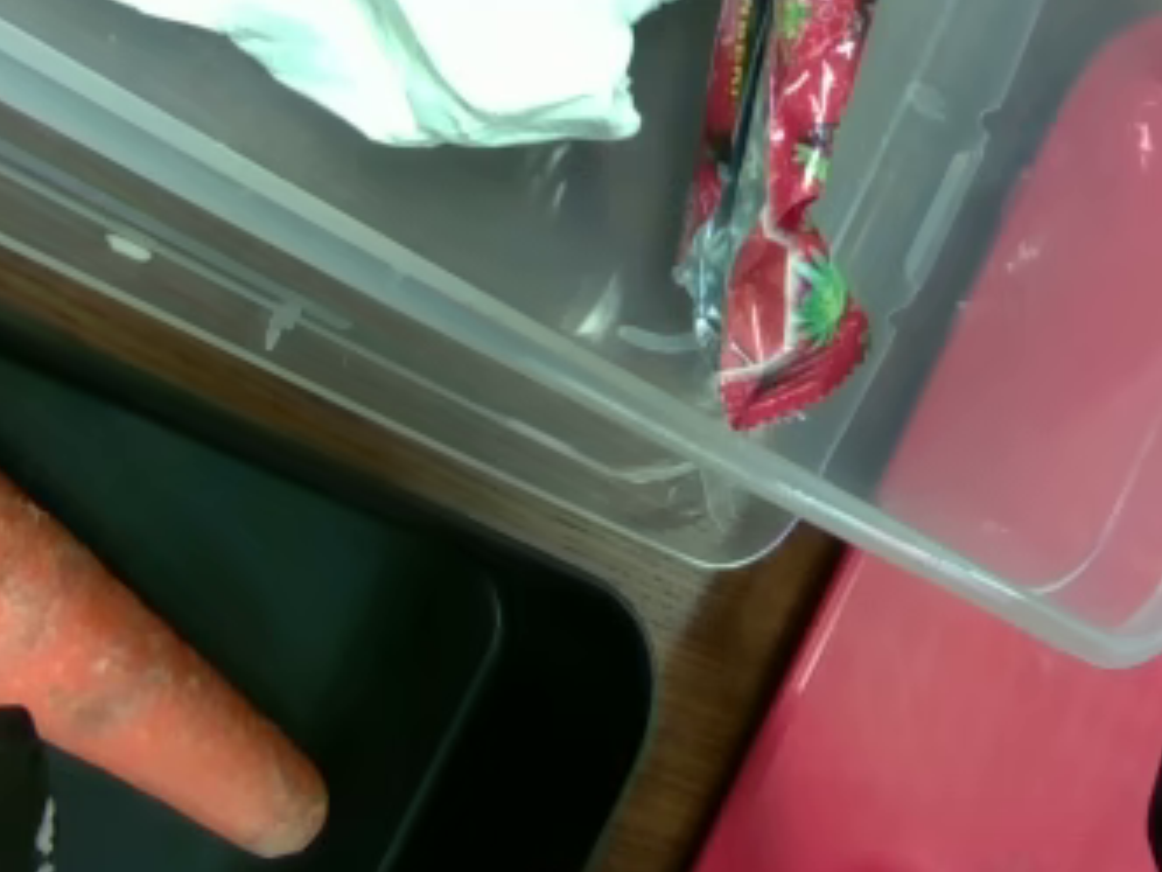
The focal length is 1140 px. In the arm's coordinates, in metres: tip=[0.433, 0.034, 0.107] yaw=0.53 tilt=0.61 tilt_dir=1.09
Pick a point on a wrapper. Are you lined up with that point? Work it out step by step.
Wrapper: pixel (803, 82)
Where the gripper would land if lowered vertically: (265, 476)
Error right in the image ≈ 0.096 m
Error up in the image ≈ 0.069 m
Image right, in the arm's axes = (cos(yaw), sin(yaw)) = (cos(0.53), sin(0.53)) = (0.863, 0.506)
Image up, in the arm's axes = (-sin(yaw), cos(yaw)) = (-0.506, 0.863)
Move = error right × image right + error up × image up = 0.096 × (0.863, 0.506) + 0.069 × (-0.506, 0.863) = (0.048, 0.108) m
New position = tip + move = (0.433, 0.034) + (0.048, 0.108) = (0.481, 0.142) m
Length of the move = √(0.048² + 0.108²) = 0.118 m
Lined up (within 0.02 m)? 0.118 ≥ 0.02, so no
